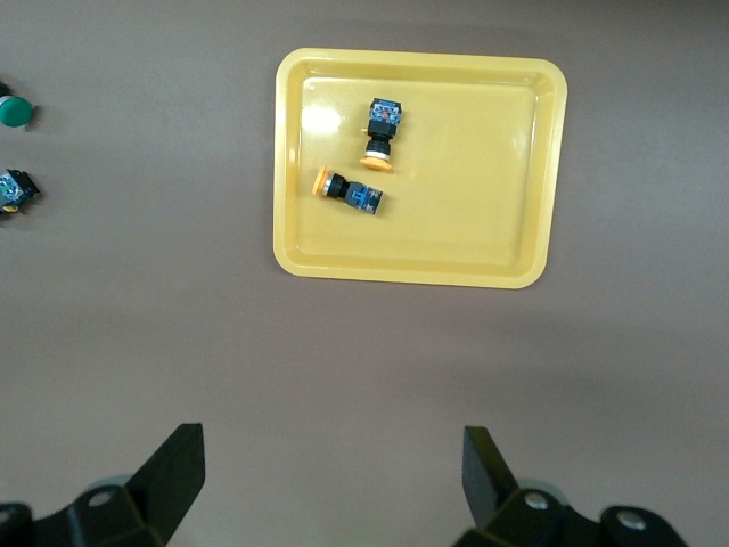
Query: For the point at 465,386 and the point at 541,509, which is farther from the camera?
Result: the point at 465,386
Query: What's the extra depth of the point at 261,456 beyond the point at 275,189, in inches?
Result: 3.3 inches
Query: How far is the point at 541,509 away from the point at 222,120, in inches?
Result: 21.7 inches
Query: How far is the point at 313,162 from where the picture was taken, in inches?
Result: 21.6 inches
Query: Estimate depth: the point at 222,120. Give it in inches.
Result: 21.4 inches
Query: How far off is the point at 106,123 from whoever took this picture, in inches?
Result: 21.6 inches
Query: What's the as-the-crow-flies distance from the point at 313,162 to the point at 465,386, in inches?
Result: 13.9 inches
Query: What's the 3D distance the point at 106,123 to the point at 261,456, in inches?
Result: 19.1 inches
